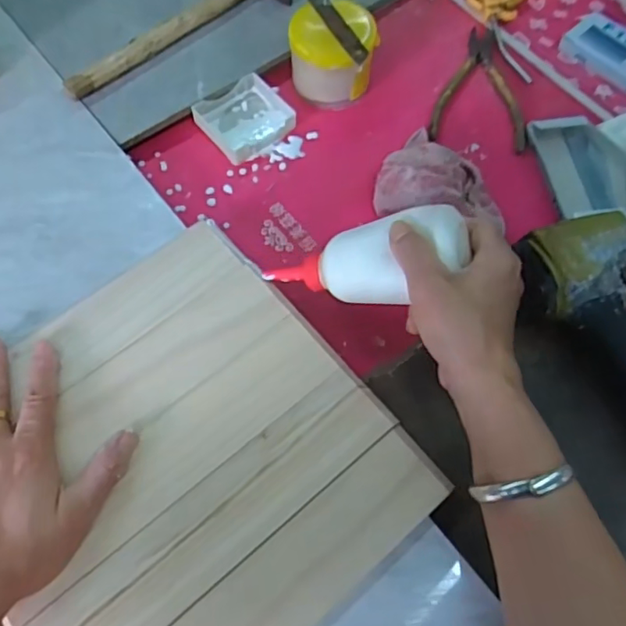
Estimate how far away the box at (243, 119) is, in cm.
55.5
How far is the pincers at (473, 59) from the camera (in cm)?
56.5
